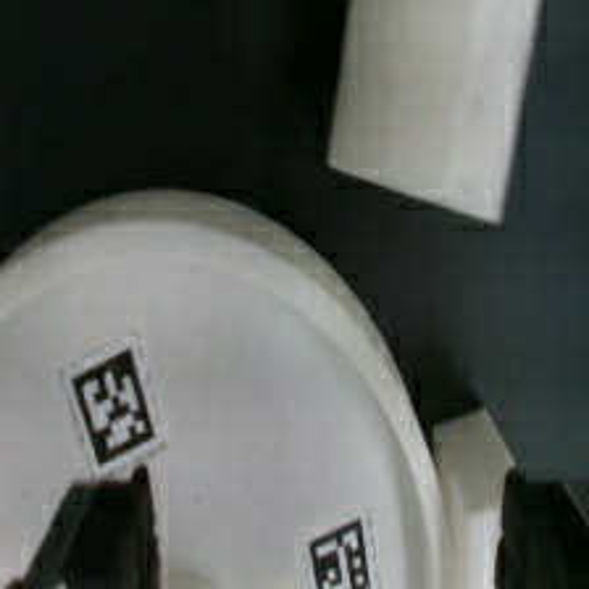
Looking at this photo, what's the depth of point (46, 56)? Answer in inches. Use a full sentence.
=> Point (46, 56) sits 4.6 inches from the camera.
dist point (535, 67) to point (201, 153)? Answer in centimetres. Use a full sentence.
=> distance from point (535, 67) to point (201, 153) is roughly 10.6 centimetres
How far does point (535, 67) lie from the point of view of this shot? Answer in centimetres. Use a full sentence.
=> Measured from the camera, point (535, 67) is 13.2 centimetres away.
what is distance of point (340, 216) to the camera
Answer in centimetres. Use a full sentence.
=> From the viewpoint of this photo, point (340, 216) is 13.6 centimetres away.
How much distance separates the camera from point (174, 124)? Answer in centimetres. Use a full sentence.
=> In this image, the depth of point (174, 124) is roughly 12.5 centimetres.
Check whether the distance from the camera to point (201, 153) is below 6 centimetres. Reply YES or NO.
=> NO
